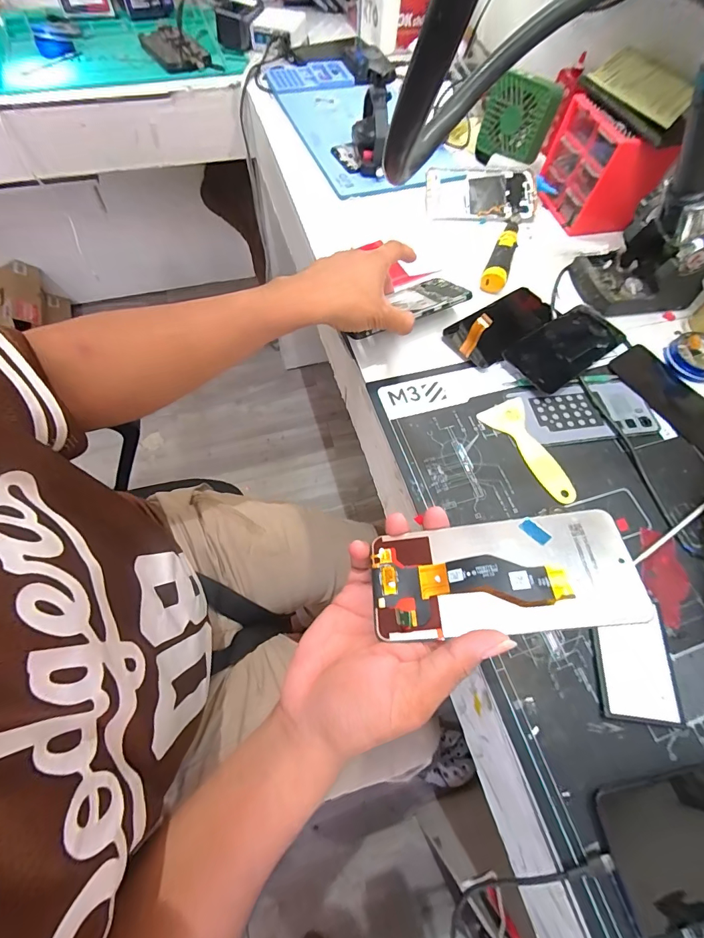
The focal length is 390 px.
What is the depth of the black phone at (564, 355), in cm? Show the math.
Edges: (524, 378), (603, 318)
Physical span across the view ≈ 11.8 cm
Span in pixels = √((603 - 524)² + (378 - 318)²) = 99 px
Distance from the camera = focal length × physical span / span in pixels = 390 × 11.8 / 99 = 46.5 cm
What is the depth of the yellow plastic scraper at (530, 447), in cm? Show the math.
Edges: (488, 408), (576, 500)
Physical span across the view ≈ 13.3 cm
Span in pixels = √((576 - 488)² + (500 - 408)²) = 127 px
Distance from the camera = focal length × physical span / span in pixels = 390 × 13.3 / 127 = 40.8 cm
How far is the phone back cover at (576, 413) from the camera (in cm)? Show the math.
Edges: (507, 394), (661, 437)
Physical span across the view ≈ 17.7 cm
Span in pixels = √((661 - 507)² + (437 - 394)²) = 160 px
Distance from the camera = focal length × physical span / span in pixels = 390 × 17.7 / 160 = 43.1 cm
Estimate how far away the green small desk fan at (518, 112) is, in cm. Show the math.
Edges: (523, 73), (485, 164)
Physical span across the view ≈ 15.0 cm
Span in pixels = √((523 - 485)² + (164 - 73)²) = 99 px
Distance from the camera = focal length × physical span / span in pixels = 390 × 15.0 / 99 = 59.1 cm
